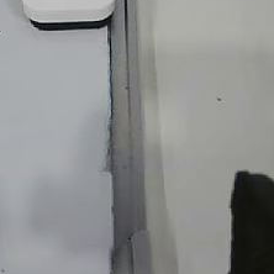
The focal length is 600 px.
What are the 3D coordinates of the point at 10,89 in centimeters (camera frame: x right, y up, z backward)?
(-7.6, 2.8, -35.8)

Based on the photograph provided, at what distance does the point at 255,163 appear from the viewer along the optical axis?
35.4cm

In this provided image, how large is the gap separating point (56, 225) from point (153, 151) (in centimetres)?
7.3

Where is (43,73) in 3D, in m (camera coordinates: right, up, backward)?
(-0.057, 0.039, -0.365)

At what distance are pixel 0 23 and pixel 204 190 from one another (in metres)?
0.166

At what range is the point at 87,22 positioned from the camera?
383 millimetres

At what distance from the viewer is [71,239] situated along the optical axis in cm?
31.3

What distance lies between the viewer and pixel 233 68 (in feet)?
1.272

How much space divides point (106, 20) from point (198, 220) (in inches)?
5.54

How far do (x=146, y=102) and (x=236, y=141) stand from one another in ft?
0.188

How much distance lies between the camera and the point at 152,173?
13.59 inches

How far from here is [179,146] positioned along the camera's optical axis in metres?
0.355

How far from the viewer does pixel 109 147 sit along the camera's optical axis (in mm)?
343

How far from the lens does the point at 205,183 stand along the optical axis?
0.345 meters

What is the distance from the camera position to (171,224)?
0.331m

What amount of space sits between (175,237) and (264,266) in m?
0.225

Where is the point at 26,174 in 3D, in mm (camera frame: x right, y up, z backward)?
(-60, -21, -330)

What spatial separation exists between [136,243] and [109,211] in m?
0.022
